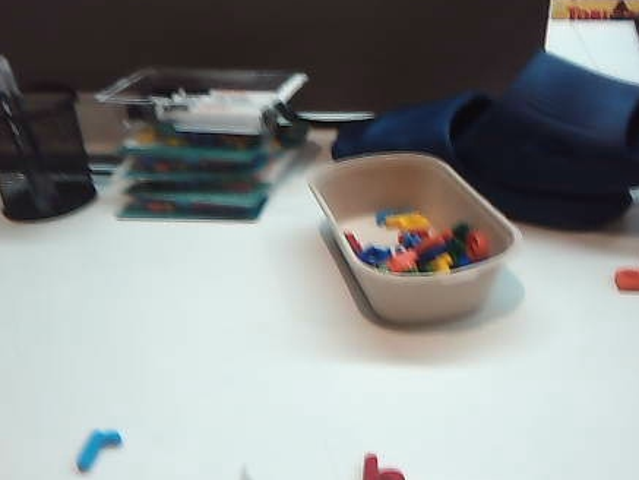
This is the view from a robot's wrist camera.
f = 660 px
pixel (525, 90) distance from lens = 50.4 centimetres
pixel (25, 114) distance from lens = 55.6 centimetres
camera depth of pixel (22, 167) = 57.8 centimetres
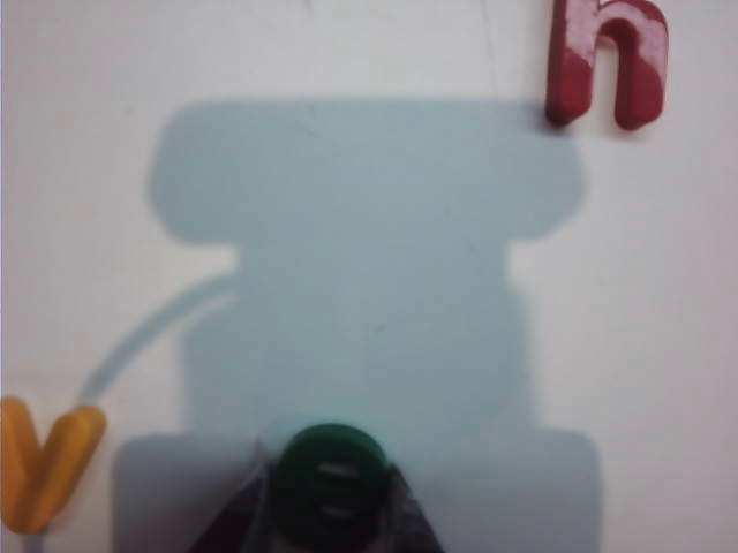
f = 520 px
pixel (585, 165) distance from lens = 9.9 centimetres
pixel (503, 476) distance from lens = 10.1 centimetres
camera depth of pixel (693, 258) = 10.0 centimetres
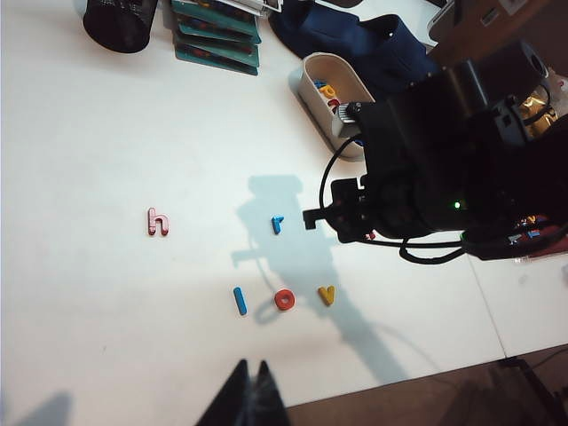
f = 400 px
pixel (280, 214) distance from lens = 54.3 centimetres
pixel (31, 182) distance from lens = 41.5 centimetres
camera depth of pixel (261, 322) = 46.1 centimetres
